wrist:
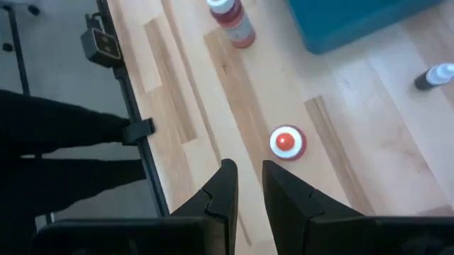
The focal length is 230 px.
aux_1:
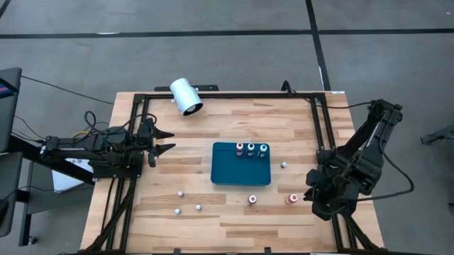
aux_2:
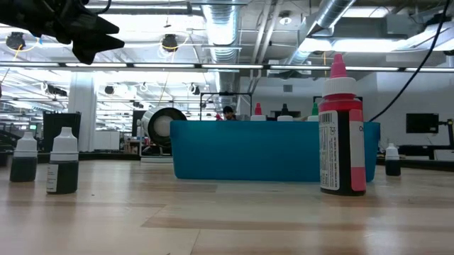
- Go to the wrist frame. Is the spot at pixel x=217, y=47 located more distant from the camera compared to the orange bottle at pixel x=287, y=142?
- Yes.
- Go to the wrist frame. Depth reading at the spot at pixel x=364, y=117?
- Estimated at 268 mm.
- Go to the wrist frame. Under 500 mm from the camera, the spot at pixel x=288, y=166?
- Yes.
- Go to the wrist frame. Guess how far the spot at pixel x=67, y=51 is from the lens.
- Somewhere near 1703 mm.
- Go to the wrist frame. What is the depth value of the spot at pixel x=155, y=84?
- I'd estimate 363 mm.
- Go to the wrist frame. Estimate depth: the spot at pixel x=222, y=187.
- Estimated at 75 mm.
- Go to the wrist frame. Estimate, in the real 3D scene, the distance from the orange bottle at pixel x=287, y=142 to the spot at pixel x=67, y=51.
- Estimated: 2043 mm.
